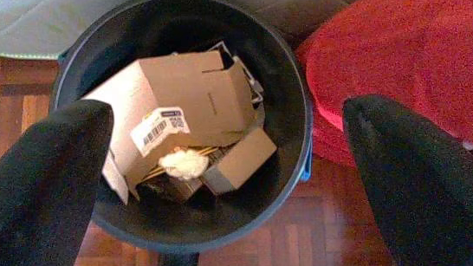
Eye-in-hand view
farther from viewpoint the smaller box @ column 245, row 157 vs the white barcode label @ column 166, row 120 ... white barcode label
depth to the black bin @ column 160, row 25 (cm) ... 46
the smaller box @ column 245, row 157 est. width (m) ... 0.04
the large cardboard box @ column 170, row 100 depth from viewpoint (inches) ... 20
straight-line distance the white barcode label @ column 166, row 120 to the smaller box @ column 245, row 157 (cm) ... 15
